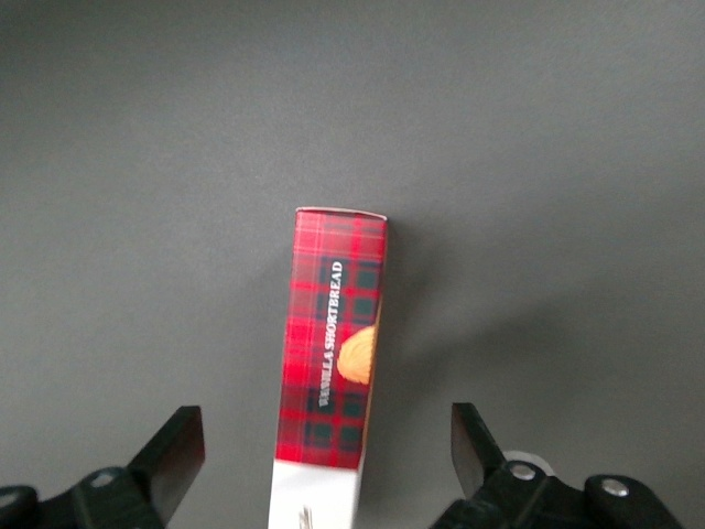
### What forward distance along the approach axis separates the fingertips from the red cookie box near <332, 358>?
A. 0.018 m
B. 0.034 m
B

